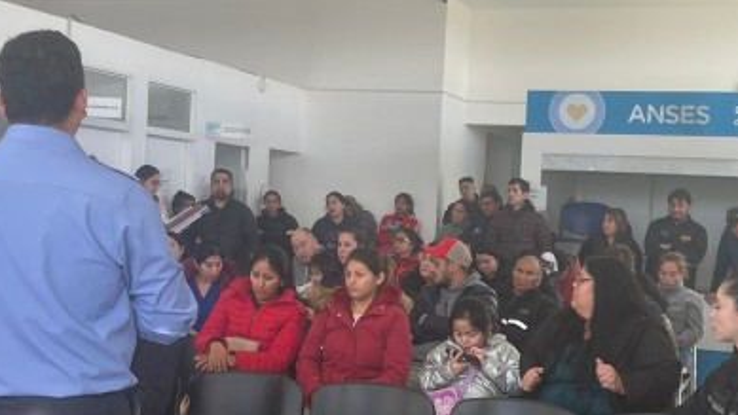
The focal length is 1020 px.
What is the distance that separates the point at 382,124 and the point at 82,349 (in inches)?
428

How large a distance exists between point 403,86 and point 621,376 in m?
9.25

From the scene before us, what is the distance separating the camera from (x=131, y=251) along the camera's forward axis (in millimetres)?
2076

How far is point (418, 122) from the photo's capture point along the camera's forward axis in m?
12.7

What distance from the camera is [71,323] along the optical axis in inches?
80.1

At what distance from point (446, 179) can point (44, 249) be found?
11.1m

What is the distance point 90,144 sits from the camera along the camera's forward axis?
8.70 m

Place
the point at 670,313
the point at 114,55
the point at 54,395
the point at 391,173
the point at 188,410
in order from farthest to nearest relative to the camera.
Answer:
the point at 391,173 → the point at 114,55 → the point at 670,313 → the point at 188,410 → the point at 54,395

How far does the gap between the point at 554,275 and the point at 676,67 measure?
6225mm

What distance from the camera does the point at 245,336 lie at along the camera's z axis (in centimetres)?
474

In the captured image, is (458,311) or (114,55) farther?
(114,55)

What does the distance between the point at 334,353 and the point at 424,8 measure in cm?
896

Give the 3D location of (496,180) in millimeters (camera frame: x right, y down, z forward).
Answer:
(1838, -380, 14697)

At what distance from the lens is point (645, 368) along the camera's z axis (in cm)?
384

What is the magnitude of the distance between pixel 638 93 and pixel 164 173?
473 cm

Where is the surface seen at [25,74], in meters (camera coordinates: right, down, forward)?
(-0.70, -0.27, 2.08)

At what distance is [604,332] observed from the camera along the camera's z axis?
13.0 feet

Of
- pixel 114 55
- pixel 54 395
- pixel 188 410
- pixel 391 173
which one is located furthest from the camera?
pixel 391 173

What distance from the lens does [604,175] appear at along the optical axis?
12263mm

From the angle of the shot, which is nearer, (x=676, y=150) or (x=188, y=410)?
(x=188, y=410)

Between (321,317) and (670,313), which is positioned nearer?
(321,317)

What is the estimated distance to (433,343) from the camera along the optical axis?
567 cm

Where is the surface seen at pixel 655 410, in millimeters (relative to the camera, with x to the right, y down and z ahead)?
(1096, 777, 3855)
